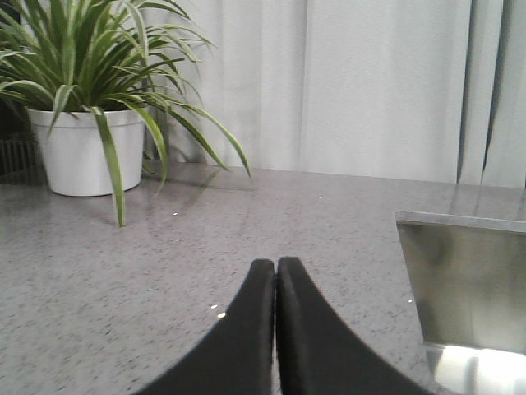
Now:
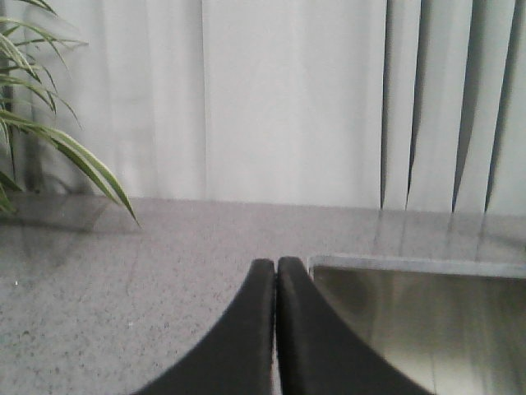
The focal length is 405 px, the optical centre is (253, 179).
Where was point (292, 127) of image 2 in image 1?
[378, 110]
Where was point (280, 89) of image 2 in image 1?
[369, 76]
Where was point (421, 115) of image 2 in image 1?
[498, 100]
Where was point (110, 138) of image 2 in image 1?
[223, 118]
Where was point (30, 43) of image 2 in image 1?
[169, 42]
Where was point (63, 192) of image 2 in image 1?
[183, 161]
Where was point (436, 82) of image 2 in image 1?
[513, 70]
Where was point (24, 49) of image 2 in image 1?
[163, 47]
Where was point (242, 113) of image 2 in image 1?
[334, 97]
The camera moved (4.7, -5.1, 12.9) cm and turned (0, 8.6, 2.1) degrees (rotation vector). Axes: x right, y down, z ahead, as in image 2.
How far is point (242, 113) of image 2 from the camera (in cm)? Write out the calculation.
Same point in image 1: (334, 97)
Lens distortion: small
With the camera's turn undone = (334, 97) rotated by (0, -8.6, -2.1) degrees = (269, 97)
Parallax in x = 269 - 242 = 27 px
Pixels from centre = 269 - 253 = 16 px
Depth = (focal length * move right - pixels from centre * move ahead) / parallax = (405 * 4.7 - 16 * 12.9) / 27 = (1903.5 - 206.4) / 27 = 1697.1 / 27 = 62.9 cm
